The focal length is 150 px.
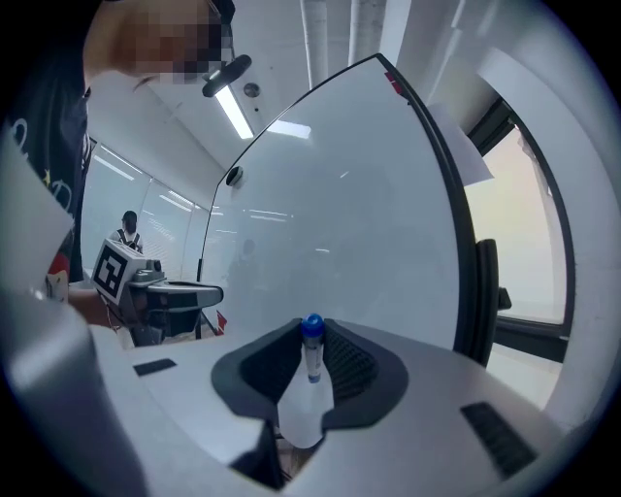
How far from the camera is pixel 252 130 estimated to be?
1.61 m

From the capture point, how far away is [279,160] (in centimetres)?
38.7

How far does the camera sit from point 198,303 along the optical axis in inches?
6.27

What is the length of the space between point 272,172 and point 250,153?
0.33 meters

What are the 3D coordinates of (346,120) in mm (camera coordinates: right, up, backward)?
(72, 267, -245)

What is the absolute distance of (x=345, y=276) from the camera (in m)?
0.20

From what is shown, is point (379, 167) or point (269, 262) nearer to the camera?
point (379, 167)

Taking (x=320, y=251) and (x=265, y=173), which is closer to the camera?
(x=320, y=251)

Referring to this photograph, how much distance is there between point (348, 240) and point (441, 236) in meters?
0.12

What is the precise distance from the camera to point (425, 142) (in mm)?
145

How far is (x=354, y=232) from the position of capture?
20.2cm

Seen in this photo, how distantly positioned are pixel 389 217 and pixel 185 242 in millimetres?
3606

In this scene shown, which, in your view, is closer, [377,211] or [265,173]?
[377,211]

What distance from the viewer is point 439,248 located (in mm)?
130

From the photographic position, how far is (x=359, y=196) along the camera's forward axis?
0.675 ft

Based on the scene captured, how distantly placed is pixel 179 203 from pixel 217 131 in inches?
61.55

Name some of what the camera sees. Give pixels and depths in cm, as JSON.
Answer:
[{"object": "blue cap", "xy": [312, 327], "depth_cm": 9.7}]

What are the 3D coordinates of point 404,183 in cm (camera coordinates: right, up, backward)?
(11.9, 8.4, -16.4)
